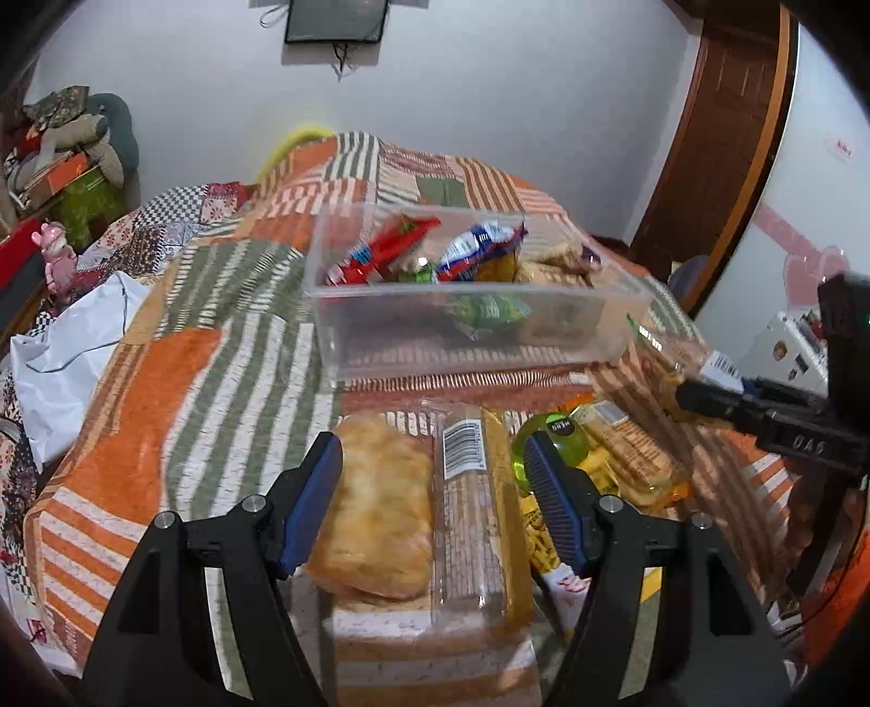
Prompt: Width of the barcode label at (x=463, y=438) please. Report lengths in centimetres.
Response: 2.0 centimetres.

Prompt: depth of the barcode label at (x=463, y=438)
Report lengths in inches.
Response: 6.3 inches.

